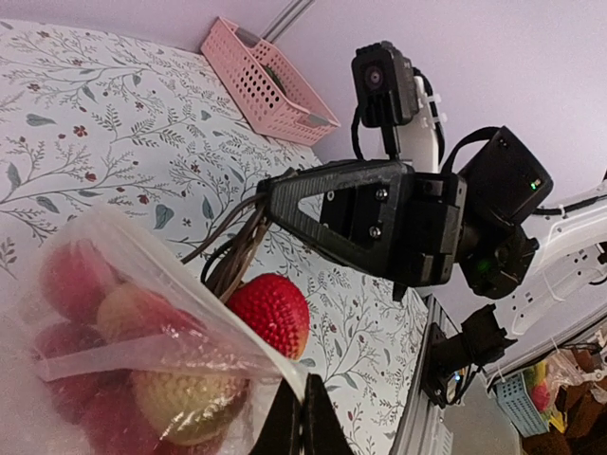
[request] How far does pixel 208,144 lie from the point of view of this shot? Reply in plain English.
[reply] Along the camera's viewing axis, pixel 208,144 is 413 mm out.
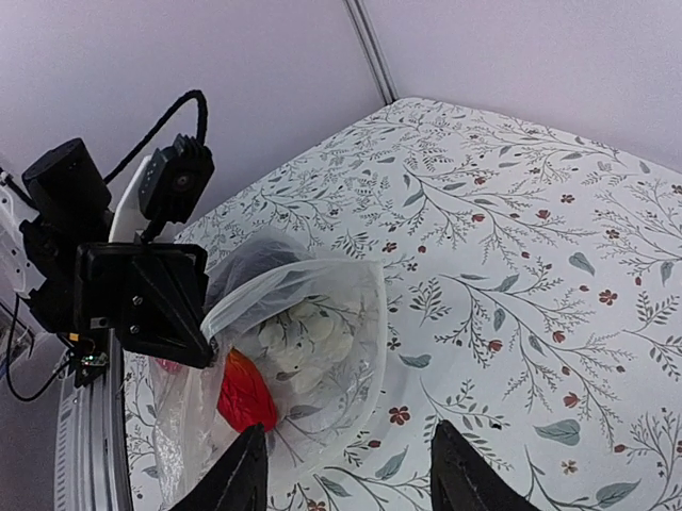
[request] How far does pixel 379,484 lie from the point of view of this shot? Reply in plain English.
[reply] Along the camera's viewing axis, pixel 379,484 is 220 mm out.
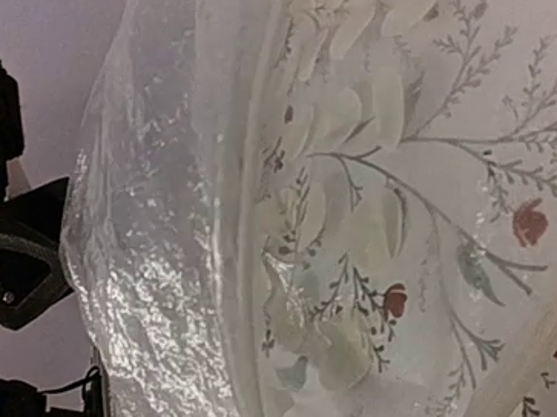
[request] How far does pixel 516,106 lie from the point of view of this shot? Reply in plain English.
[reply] Along the camera's viewing axis, pixel 516,106 is 128 mm out.
